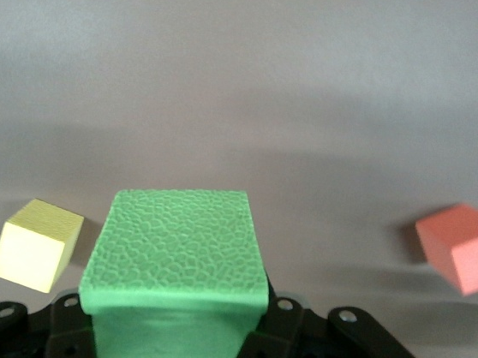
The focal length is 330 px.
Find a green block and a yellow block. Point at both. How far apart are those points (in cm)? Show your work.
Green block: at (174, 285), depth ≈ 10.4 cm
Yellow block: at (38, 237), depth ≈ 32.6 cm
Gap in the image plane ≈ 16.0 cm
Depth gap = 32.6 - 10.4 = 22.2 cm
Straight-line distance = sqrt(gap in the image plane^2 + depth gap^2) = sqrt(16.0^2 + 22.2^2) = 27.4 cm
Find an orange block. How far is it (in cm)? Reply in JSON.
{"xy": [448, 233], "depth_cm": 35.3}
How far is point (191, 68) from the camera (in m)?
0.34
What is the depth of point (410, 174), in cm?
37.8
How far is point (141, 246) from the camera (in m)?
0.12
